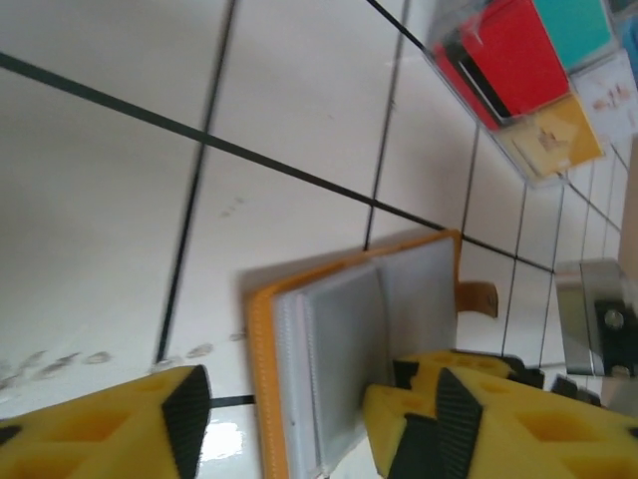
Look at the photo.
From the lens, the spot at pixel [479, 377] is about 8 centimeters away.
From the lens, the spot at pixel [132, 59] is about 13 centimeters away.
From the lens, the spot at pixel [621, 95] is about 28 centimeters away.
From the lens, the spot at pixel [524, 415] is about 7 centimeters away.
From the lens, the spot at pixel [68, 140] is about 12 centimeters away.
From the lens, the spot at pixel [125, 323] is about 13 centimeters away.
